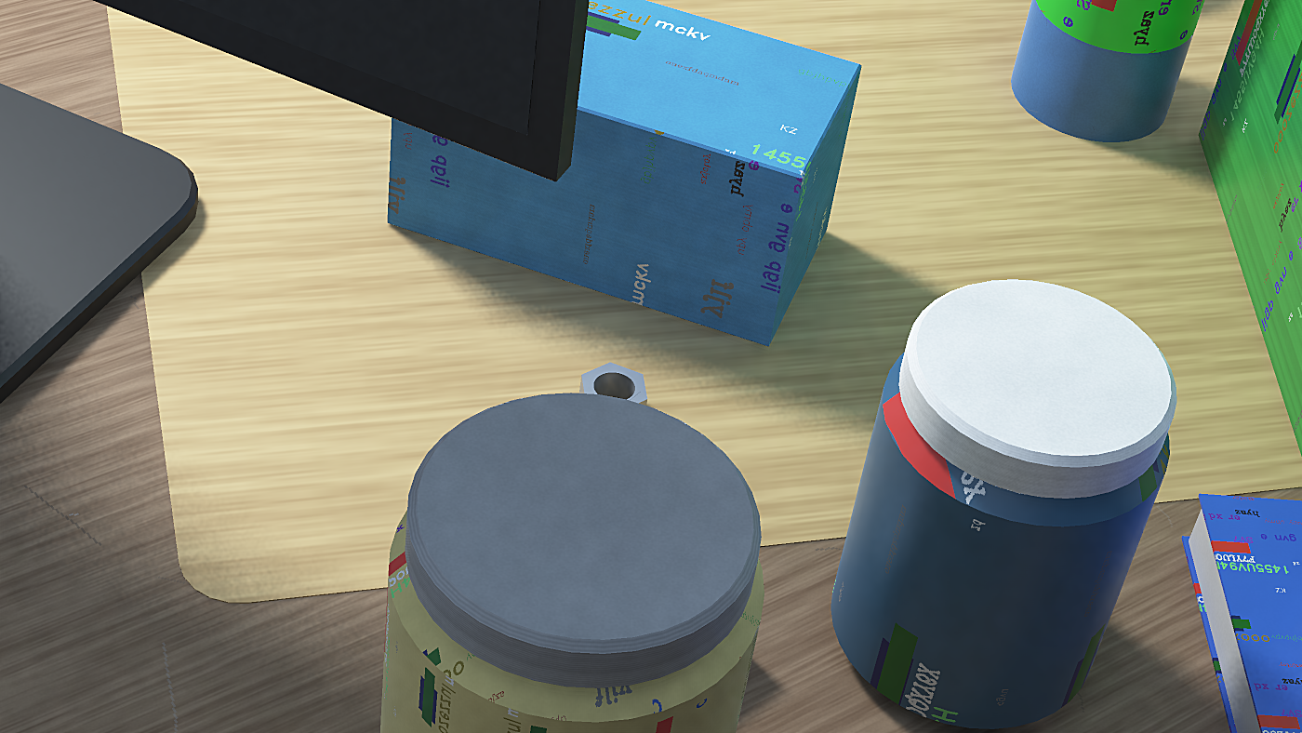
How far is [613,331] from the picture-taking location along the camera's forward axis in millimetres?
729

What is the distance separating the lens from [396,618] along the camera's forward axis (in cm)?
48.6

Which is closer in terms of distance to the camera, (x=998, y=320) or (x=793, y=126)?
(x=998, y=320)

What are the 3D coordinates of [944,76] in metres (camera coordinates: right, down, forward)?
(0.111, -0.110, 0.856)

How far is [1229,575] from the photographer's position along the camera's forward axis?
0.653 meters

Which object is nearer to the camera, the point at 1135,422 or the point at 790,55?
the point at 1135,422

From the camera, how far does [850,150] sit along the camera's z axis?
0.815 meters

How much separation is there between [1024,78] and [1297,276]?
0.494ft

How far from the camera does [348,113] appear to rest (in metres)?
0.798

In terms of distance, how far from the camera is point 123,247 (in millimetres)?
717

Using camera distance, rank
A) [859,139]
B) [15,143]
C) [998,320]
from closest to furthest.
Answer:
[998,320]
[15,143]
[859,139]

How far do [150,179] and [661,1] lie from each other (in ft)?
0.743

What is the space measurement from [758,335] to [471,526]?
0.266 m

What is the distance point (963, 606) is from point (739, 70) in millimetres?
213

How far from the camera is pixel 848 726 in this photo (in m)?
0.622

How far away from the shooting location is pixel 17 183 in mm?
734

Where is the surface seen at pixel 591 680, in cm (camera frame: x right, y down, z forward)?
(-1.2, 6.4, 46.5)
